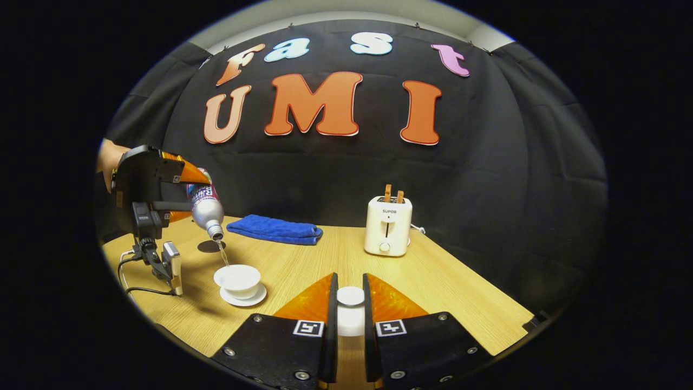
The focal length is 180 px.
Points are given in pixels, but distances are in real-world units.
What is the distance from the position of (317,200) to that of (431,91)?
2.225ft

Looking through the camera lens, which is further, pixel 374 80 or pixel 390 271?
pixel 374 80

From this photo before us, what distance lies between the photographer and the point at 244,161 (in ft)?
2.071

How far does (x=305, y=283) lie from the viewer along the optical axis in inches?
12.46

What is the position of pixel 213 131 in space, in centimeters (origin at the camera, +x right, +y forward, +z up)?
(-63.7, 57.4, 36.9)

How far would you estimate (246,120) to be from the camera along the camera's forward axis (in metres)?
0.578

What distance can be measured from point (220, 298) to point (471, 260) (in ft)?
2.672

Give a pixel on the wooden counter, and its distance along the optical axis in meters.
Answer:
(432,281), 0.303 meters

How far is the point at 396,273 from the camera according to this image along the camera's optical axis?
1.179ft

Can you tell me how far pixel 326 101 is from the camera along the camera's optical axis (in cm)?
54.6

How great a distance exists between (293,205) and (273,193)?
107mm

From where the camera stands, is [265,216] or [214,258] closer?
[214,258]

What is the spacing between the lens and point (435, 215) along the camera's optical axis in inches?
25.51

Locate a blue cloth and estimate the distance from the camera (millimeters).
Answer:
(273,228), 569 millimeters

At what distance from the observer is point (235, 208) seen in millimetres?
700

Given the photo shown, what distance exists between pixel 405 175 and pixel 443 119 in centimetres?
29.9

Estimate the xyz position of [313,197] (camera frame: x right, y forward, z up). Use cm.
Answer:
(-13.5, 67.4, 1.0)

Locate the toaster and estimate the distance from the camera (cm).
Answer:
[387, 226], 43.9 cm

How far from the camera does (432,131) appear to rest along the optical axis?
536 millimetres

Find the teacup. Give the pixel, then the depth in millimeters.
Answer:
(238, 278), 216 millimeters

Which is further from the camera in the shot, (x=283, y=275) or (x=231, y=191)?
(x=231, y=191)

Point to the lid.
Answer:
[351,296]
